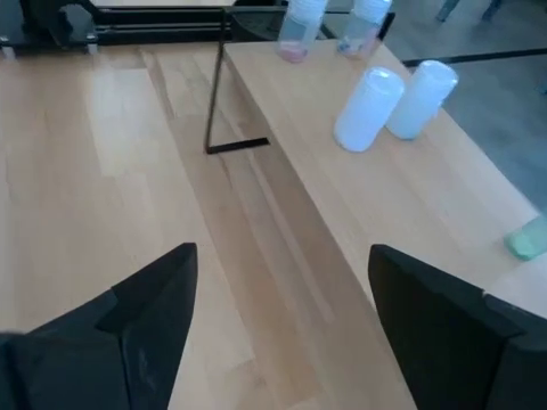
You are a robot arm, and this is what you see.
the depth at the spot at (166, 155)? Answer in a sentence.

In camera coordinates, the spot at (166, 155) has a depth of 45.0 cm.

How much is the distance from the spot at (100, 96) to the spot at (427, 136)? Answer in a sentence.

A straight line from the spot at (100, 96) to the spot at (427, 136) would be 40.4 cm long.

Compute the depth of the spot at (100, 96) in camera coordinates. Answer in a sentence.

The image puts the spot at (100, 96) at a depth of 47.9 cm.

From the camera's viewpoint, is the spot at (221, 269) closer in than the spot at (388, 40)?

Yes.

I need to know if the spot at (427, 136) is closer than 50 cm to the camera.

Yes.

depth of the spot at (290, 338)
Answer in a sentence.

Relative to the camera, the spot at (290, 338) sits at a depth of 35.9 cm.

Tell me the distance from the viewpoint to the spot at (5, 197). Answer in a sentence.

The spot at (5, 197) has a depth from the camera of 36.3 cm.

